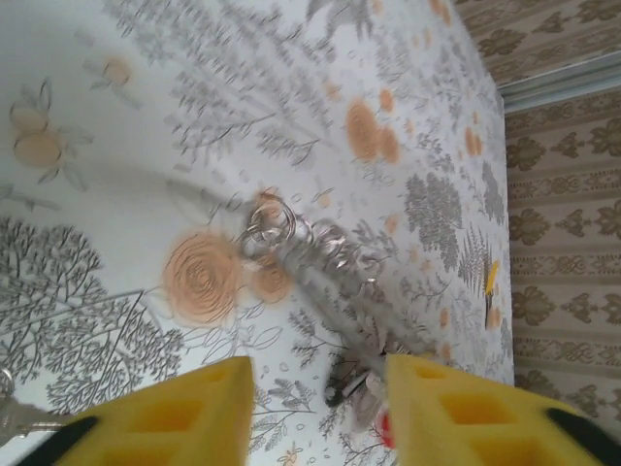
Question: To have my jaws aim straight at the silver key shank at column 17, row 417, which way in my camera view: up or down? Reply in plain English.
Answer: Nudge it down.

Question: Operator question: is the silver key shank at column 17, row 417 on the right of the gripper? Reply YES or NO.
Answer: NO

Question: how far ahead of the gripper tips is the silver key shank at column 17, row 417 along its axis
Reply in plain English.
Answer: About 0.7 cm.

